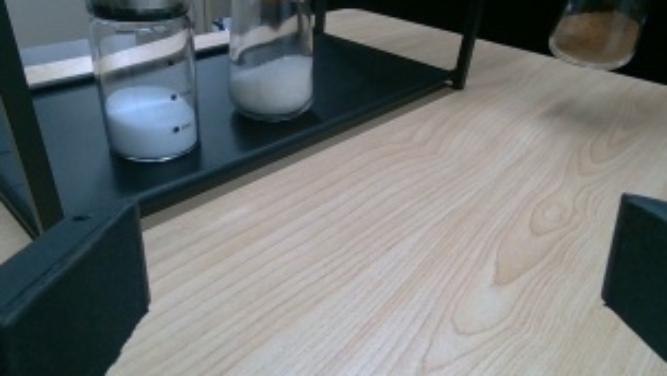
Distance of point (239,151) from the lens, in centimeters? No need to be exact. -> around 34cm
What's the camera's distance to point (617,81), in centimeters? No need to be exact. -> around 59cm
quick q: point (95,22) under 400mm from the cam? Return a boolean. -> true
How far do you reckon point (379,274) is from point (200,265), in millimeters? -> around 95mm
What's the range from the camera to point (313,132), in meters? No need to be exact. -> around 0.37m
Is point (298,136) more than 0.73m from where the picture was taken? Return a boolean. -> false
